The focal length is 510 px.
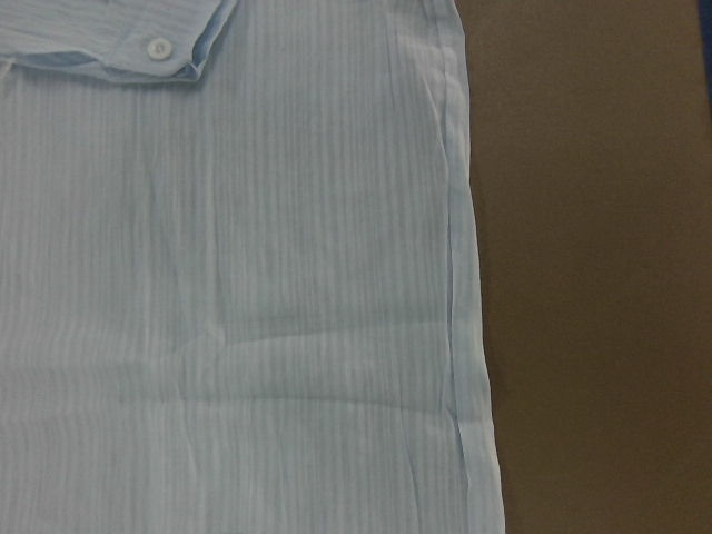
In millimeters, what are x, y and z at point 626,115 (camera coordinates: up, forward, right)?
(74, 251, 132)

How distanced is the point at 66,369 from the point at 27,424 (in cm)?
3.3

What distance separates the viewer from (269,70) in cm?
26.5

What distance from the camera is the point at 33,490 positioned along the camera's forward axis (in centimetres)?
25.1

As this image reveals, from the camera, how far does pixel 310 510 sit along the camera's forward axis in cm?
24.3

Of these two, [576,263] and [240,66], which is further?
[240,66]

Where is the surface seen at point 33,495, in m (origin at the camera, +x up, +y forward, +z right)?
(-0.113, 0.251, -0.159)

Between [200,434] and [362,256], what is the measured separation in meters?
0.12

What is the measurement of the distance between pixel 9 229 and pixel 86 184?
47mm

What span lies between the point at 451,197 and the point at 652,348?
0.384 feet

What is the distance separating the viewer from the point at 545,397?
0.24 metres

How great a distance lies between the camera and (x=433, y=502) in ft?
0.78

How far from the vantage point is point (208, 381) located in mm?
251

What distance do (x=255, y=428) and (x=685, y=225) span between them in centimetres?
22.7

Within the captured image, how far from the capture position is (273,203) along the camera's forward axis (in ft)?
0.85

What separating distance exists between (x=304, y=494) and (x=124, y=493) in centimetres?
8.8

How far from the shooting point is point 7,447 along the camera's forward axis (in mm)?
254

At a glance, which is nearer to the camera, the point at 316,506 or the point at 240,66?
the point at 316,506

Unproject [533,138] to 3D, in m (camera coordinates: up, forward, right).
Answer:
(0.063, 0.253, 0.087)

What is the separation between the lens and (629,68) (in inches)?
9.97
